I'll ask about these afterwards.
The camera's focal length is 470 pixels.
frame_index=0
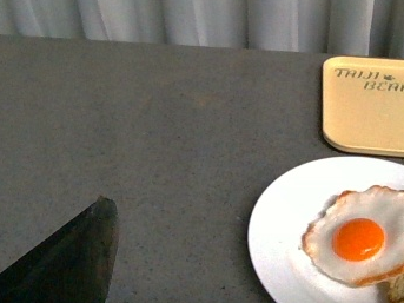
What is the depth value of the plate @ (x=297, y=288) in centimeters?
35.3 centimetres.
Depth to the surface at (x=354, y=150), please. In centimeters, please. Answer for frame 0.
50.0 centimetres.
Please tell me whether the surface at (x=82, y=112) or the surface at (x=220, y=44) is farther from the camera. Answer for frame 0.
The surface at (x=220, y=44).
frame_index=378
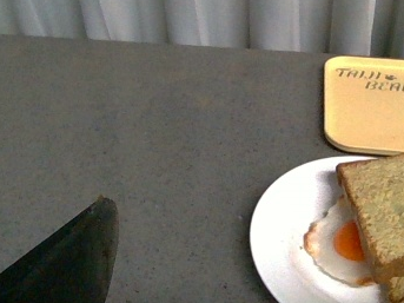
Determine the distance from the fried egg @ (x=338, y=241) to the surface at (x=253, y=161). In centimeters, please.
15.0 centimetres.
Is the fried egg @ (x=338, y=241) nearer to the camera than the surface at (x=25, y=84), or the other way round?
The fried egg @ (x=338, y=241).
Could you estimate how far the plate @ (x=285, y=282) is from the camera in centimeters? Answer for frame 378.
34.9 centimetres.
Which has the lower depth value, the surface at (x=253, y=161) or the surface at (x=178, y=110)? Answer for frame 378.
The surface at (x=253, y=161).
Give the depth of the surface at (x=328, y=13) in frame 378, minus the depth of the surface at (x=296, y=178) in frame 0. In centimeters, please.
26.9 centimetres.
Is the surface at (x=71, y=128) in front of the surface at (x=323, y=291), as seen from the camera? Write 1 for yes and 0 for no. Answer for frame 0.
0
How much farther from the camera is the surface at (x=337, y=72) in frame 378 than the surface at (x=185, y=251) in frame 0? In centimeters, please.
25.1 centimetres.
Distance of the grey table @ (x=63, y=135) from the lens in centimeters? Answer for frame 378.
57.6 centimetres.
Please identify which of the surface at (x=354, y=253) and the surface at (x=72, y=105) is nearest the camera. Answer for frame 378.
The surface at (x=354, y=253).
